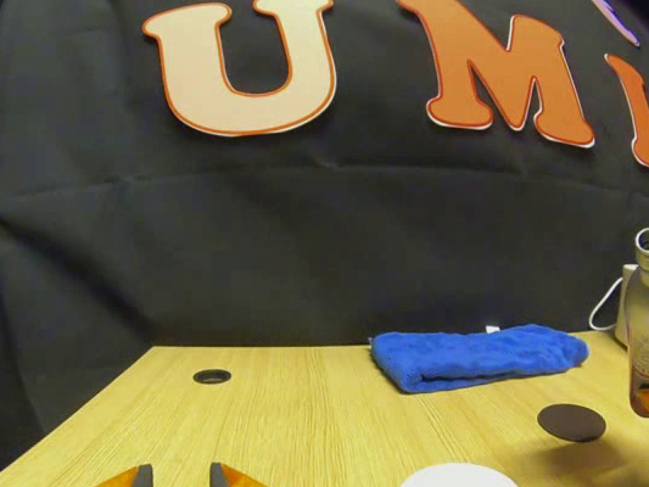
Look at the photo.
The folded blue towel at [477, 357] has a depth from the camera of 50 centimeters.
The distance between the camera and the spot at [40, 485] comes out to 20 centimeters.
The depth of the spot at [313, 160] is 60 centimeters.
